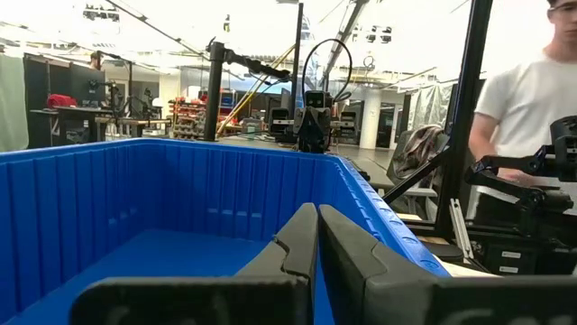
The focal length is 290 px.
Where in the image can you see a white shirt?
(528,99)

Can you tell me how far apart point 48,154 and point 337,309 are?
465mm

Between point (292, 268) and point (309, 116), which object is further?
point (309, 116)

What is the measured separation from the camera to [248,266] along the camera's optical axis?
0.198ft

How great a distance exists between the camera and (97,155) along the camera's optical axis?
47.6 cm

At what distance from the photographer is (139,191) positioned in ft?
1.925

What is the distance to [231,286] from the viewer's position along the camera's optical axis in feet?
0.115

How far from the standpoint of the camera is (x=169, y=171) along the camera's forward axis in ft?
2.065

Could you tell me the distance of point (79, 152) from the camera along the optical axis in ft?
1.446

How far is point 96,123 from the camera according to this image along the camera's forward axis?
4.220m

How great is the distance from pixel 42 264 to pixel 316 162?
0.431 meters

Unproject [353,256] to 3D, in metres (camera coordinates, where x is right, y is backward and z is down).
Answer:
(0.014, -0.066, 0.021)

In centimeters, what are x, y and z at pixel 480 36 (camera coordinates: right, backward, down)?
(45.1, -68.6, -30.6)

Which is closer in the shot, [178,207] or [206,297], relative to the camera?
[206,297]

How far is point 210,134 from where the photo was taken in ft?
4.087

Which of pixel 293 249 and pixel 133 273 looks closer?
pixel 293 249
